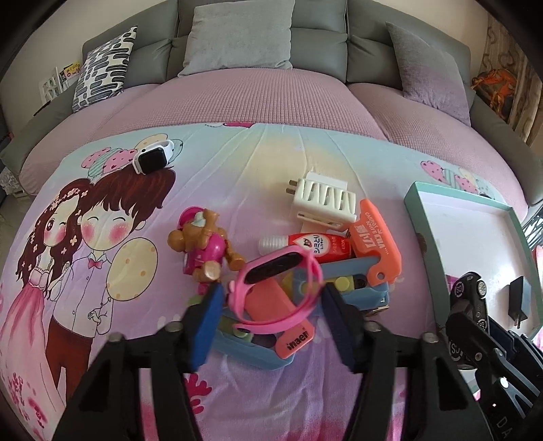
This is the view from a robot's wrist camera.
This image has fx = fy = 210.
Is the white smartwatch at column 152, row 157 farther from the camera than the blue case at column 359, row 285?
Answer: Yes
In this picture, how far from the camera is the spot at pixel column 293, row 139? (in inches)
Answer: 10.5
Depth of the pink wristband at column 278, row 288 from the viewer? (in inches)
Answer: 5.4
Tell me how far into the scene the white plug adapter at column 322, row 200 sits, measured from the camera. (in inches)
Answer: 6.0
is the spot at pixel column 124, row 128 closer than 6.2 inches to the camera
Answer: No
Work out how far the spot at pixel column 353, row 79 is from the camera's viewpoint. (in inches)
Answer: 25.1
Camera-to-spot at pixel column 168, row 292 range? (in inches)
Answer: 6.0
